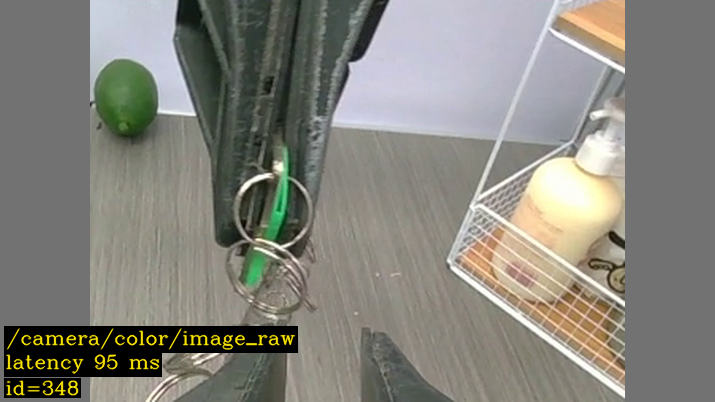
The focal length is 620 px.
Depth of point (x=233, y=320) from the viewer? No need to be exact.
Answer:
About 0.49 m.
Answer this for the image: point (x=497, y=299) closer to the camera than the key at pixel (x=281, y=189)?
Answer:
No.
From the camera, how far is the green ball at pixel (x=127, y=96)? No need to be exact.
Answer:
About 0.62 m.
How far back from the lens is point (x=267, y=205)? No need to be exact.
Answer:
About 0.15 m.
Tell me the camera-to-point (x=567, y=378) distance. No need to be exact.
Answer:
About 0.52 m.
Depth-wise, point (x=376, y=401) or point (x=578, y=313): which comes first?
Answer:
Point (x=376, y=401).
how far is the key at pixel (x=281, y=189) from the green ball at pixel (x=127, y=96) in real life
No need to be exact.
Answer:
About 0.53 m.
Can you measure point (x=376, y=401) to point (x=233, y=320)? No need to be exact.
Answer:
About 0.41 m.
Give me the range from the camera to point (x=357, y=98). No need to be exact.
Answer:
About 0.82 m.
